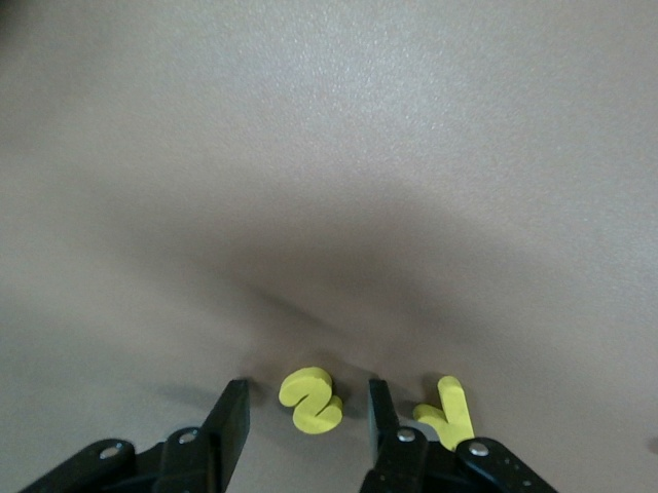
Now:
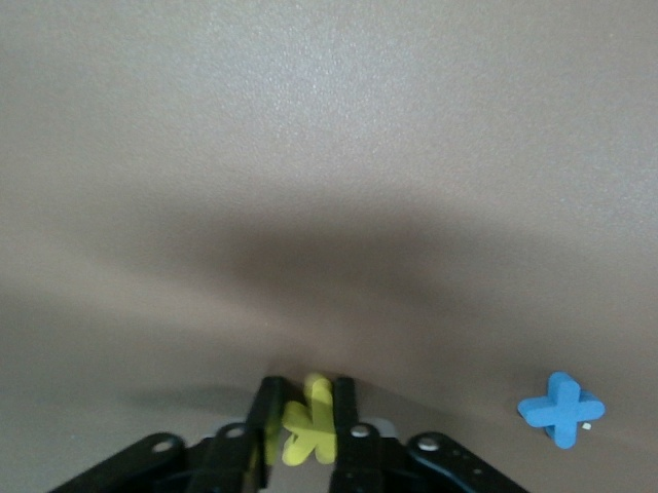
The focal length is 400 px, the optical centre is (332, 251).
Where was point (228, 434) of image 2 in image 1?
on the gripper
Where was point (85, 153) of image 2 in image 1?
[307, 131]
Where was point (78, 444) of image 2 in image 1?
hidden
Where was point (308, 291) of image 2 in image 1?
[491, 303]
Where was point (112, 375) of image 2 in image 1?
[272, 356]
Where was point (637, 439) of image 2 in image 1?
out of view
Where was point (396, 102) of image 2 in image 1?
[627, 133]
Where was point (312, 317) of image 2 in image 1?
[487, 330]
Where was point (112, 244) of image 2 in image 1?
[308, 226]
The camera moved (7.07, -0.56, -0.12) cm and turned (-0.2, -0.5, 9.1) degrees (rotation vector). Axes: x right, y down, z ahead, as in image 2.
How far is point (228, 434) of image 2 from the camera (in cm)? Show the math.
Same point in image 1: it moves with the camera, so can't triangulate
Depth ≈ 11.6 cm
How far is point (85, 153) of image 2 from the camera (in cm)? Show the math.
Same point in image 1: (307, 131)
Lens distortion: small
Corrected for the turn = (307, 131) rotated by (0.2, 0.5, -9.1) degrees = (292, 135)
Disparity in x = 292 − 85 = 207 px
Pixels from centre = 292 − 332 = -40 px
Depth = (focal length × move right − pixels from centre × move ahead) / disparity = (400 × 7.07 − (-40) × (-0.12)) / 207 = (2828 − 4.8) / 207 = 2823.2 / 207 = 13.6 cm
